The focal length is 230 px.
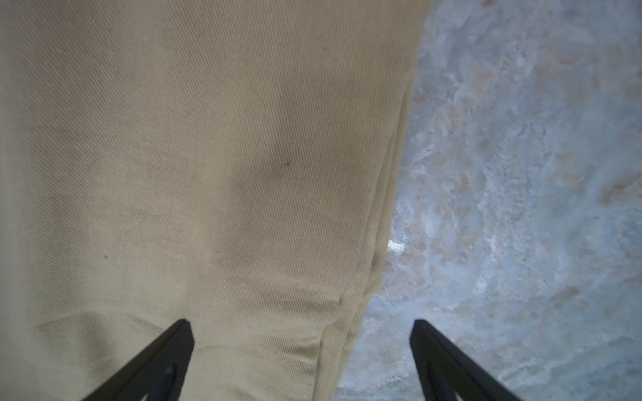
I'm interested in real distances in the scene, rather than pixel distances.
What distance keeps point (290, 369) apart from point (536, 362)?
0.168 meters

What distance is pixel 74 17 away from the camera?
9.1 cm

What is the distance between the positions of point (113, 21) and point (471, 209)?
0.196 m

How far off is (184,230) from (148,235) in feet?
0.064

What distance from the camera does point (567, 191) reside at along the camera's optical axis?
13.3 centimetres

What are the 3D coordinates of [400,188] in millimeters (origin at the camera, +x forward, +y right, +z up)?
(131, 44, 6)

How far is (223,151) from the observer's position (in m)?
0.112

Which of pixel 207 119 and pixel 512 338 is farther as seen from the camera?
pixel 512 338

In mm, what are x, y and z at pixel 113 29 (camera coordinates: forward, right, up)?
(94, -91, 70)

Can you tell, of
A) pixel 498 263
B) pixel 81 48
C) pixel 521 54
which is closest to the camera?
pixel 81 48

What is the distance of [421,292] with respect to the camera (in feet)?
0.490

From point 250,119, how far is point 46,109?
0.091 meters

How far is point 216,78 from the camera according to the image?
0.102 meters

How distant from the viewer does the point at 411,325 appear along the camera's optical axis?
156 millimetres

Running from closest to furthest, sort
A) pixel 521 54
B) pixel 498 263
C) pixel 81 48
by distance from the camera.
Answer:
pixel 81 48 < pixel 521 54 < pixel 498 263

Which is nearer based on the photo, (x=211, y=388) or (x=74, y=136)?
(x=74, y=136)

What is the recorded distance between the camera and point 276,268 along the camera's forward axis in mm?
134

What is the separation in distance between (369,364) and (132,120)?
20.0 centimetres

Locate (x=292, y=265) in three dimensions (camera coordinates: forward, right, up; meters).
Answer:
(0.134, -0.018, -0.036)

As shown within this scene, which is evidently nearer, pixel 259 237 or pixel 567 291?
pixel 259 237

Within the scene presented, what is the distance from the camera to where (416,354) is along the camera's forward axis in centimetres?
9.5

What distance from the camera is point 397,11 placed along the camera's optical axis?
10.3 cm

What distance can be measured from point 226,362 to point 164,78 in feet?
0.527
